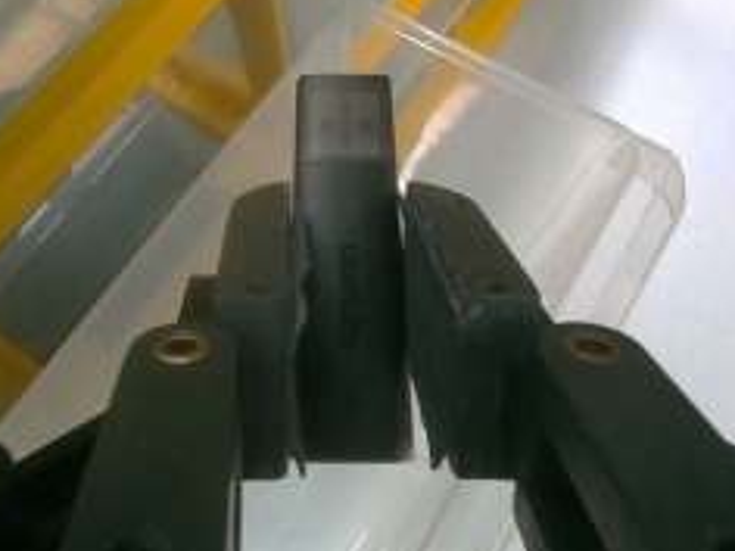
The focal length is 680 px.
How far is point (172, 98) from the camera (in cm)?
23.8
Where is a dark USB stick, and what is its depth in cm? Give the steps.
Position in the image: (353, 396)
Edge pixels: (347, 75), (354, 458)
Size in the image = sqrt((354 - 347)^2 + (458 - 75)^2) = 383 px
Physical size ≈ 5.2 cm
Depth = focal length * physical size / size in the image = 680 * 5.2 / 383 = 9.2 cm
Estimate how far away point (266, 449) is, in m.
0.07
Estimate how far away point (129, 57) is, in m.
0.13
